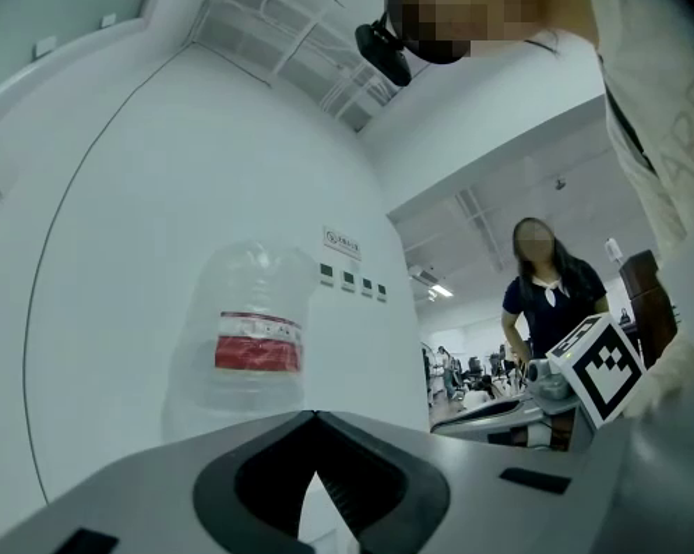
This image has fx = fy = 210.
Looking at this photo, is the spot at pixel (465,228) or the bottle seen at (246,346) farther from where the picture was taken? the spot at pixel (465,228)
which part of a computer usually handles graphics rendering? the GPU
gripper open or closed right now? closed, tips touching
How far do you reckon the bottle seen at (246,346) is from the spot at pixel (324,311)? ~0.52 m
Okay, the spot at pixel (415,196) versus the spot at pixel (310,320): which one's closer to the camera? the spot at pixel (310,320)
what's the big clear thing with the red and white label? a large plastic water bottle
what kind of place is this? It's an indoor workspace with white walls and people in the background.
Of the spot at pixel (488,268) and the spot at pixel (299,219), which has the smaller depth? the spot at pixel (299,219)
